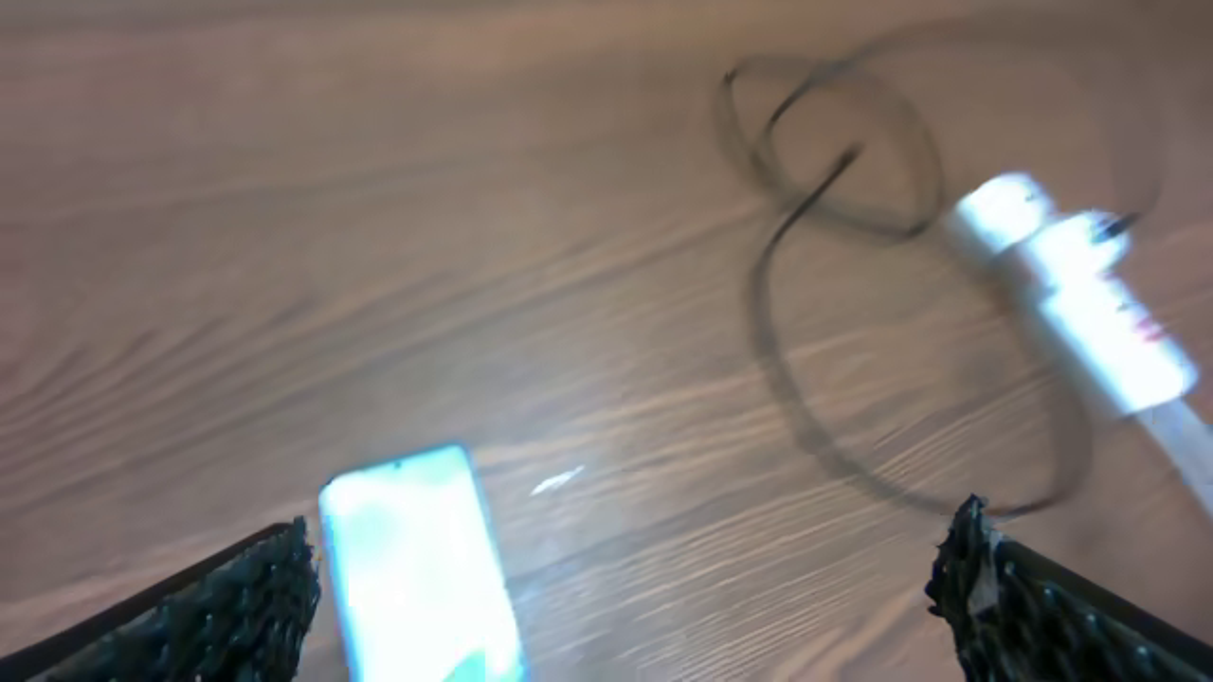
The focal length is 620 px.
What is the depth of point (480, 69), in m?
0.483
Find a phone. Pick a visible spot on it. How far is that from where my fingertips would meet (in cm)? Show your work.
Where the fingertips would meet: at (601, 559), depth ≈ 9.5 cm
Phone: at (414, 567), depth ≈ 31.2 cm
Ahead = object depth - fingertip depth = 31.2 - 9.5 = 21.7 cm
Right of the fingertips ≈ -9.8 cm
Down from the fingertips ≈ 8.1 cm
Total distance = √(ahead² + right² + down²) = √(21.7² + (-9.8)² + 8.1²) = 25.2 cm
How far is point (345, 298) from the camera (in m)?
0.374
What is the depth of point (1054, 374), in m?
0.469
